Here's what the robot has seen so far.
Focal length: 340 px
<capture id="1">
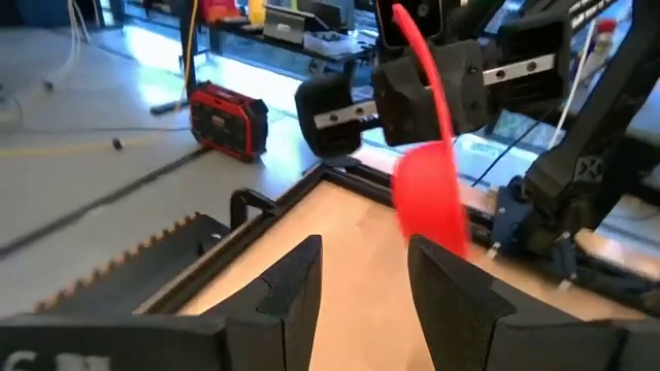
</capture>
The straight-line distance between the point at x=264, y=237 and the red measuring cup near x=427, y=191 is 0.36 m.
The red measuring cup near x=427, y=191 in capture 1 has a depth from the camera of 0.15 m.
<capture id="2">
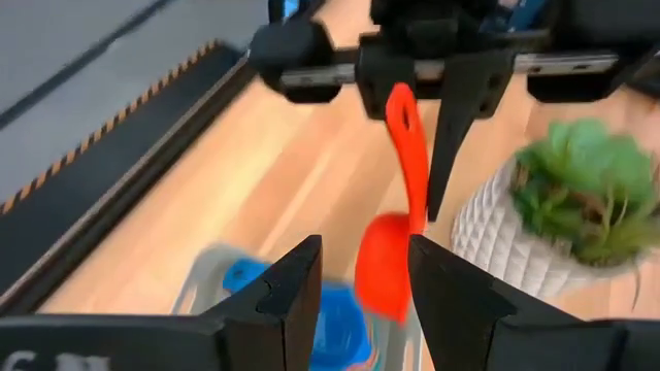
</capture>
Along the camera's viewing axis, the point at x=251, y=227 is 0.38 m out.
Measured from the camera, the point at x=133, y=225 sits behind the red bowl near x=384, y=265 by 0.19 m.
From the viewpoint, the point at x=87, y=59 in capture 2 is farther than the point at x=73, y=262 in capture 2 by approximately 1.25 m.
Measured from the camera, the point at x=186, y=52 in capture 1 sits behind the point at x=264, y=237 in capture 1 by 1.91 m.
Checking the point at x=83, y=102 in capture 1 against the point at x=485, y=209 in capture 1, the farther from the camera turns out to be the point at x=83, y=102 in capture 1.
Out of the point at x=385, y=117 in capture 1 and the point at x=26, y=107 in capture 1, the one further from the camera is the point at x=26, y=107 in capture 1.
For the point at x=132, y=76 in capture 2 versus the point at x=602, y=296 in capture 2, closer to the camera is the point at x=602, y=296 in capture 2.
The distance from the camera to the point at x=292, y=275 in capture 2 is 0.08 m.
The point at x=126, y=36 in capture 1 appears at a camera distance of 3.84 m.
